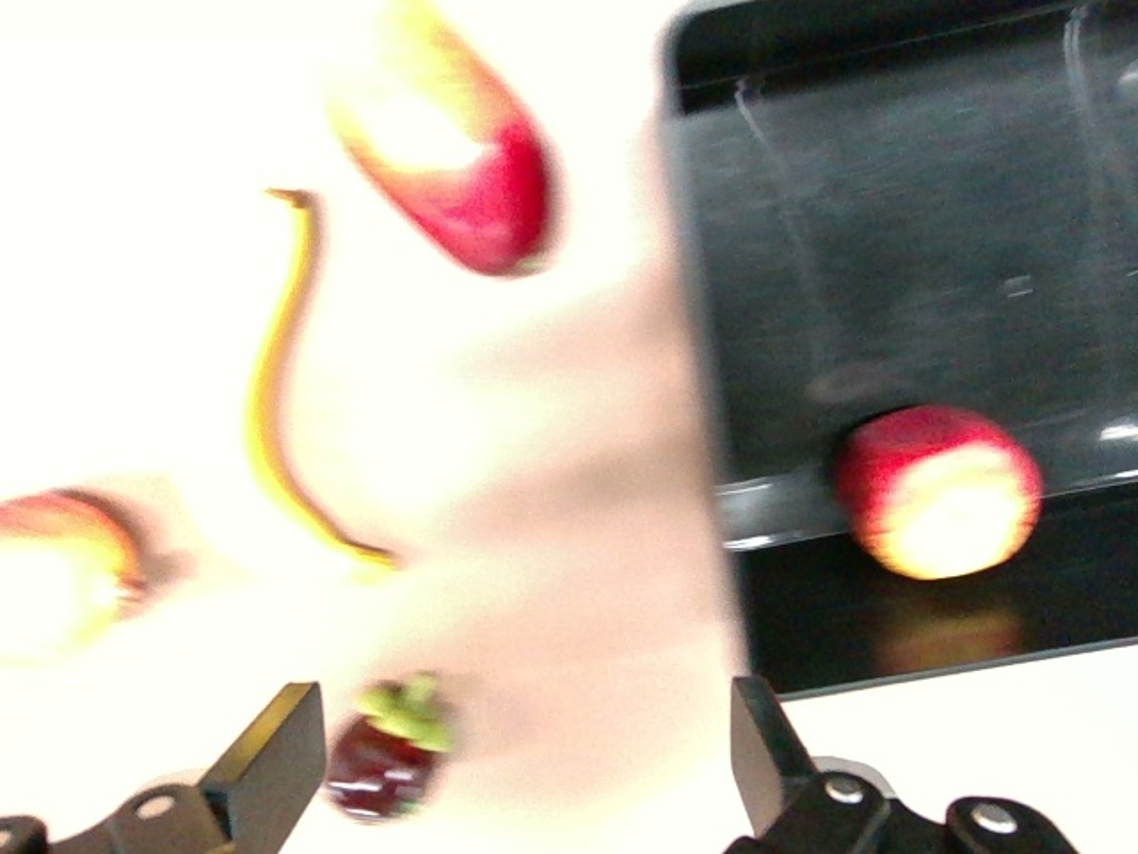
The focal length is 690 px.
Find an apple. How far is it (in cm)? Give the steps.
Pixel: (937, 490)
Edges: (919, 405), (961, 575)
Size in the image = sqrt((961 - 919)**2 + (575 - 405)**2) = 175 px
Actual size ~ 7.6 cm
Distance = focal length * actual size / size in the image = 690 * 7.6 / 175 = 30.0 cm
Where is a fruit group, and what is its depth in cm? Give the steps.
Pixel: (384, 760)
Edges: (351, 723), (436, 771)
Size in the image = sqrt((436 - 351)**2 + (771 - 723)**2) = 98 px
Actual size ~ 5.1 cm
Distance = focal length * actual size / size in the image = 690 * 5.1 / 98 = 35.9 cm
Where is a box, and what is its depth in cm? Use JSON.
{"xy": [907, 173], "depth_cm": 29.6}
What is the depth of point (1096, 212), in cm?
30.1
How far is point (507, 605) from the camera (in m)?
0.367
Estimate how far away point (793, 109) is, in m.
0.287
